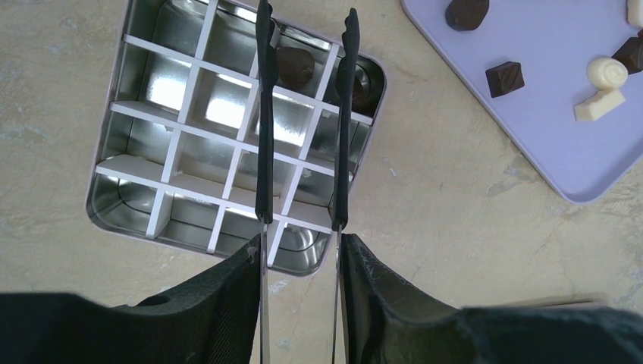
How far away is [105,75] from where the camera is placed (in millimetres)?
259

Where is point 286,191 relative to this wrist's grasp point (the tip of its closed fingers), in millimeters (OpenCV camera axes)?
(-24, -20, 110)

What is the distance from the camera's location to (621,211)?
365 mm

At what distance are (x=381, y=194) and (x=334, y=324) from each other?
150mm

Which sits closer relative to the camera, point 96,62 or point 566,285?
point 96,62

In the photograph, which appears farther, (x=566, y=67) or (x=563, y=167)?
(x=563, y=167)

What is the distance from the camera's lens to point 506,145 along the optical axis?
1.065 ft

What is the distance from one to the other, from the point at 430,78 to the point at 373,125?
9.6 cm

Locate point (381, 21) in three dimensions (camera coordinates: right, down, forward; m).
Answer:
(0.048, -0.141, 0.279)

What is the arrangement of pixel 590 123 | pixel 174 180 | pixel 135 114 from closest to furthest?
pixel 135 114, pixel 174 180, pixel 590 123

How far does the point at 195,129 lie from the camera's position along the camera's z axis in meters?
0.229

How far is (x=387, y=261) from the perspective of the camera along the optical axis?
337mm

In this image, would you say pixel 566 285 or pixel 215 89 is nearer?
pixel 215 89

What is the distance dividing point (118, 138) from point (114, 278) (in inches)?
5.55

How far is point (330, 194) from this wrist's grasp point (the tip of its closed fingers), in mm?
158

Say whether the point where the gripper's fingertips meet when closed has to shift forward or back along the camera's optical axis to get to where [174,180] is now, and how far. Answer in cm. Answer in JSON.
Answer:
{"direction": "forward", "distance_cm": 9.8}

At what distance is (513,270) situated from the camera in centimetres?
36.3

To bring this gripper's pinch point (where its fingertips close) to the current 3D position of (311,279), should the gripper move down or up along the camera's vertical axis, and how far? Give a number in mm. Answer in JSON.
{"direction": "down", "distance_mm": 70}

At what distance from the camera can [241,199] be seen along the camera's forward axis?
260mm

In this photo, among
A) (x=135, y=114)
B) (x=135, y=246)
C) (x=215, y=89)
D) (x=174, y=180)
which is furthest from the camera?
(x=135, y=246)

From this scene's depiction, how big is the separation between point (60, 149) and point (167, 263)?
5.16 inches

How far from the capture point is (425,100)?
0.989 feet

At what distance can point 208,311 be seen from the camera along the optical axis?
6.5 cm

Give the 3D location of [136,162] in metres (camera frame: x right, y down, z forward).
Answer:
(-0.149, -0.018, 0.254)

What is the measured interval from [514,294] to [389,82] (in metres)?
0.282

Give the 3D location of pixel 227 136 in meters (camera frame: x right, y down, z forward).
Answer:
(-0.071, -0.036, 0.236)

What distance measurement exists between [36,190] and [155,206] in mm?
126
